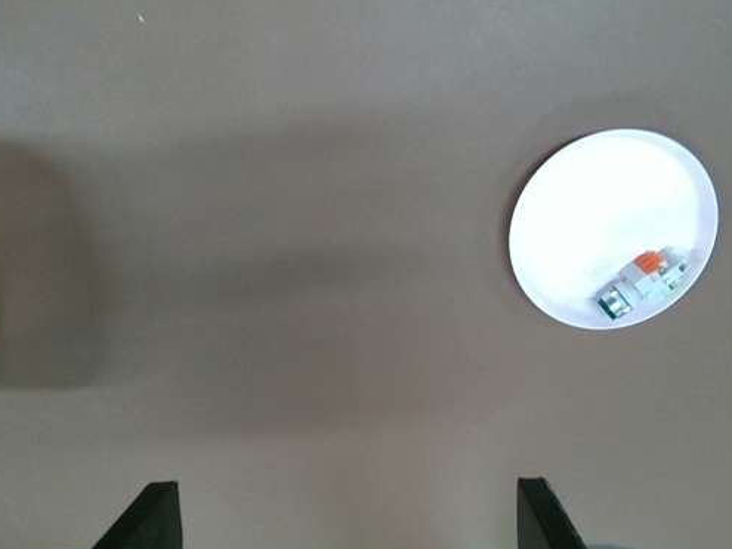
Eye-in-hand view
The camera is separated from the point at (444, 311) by 21.8 inches.
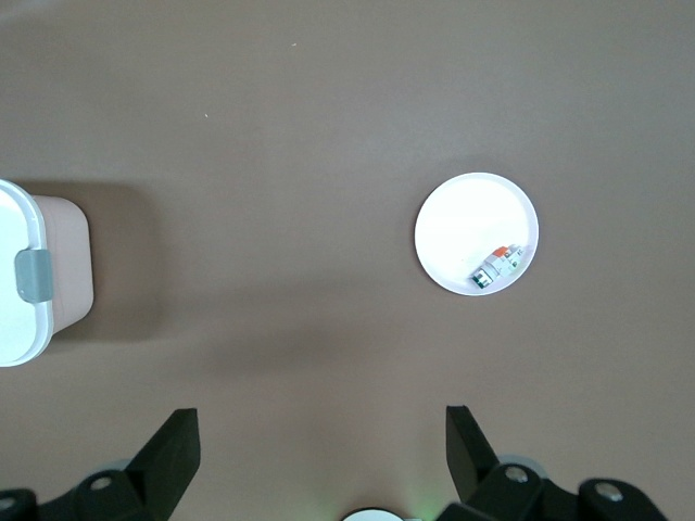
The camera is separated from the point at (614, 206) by 24.9 inches.
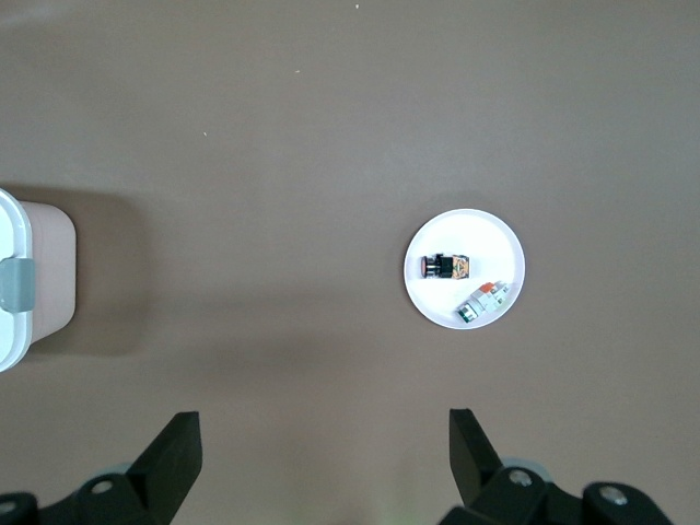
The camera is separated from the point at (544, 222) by 25.7 inches.
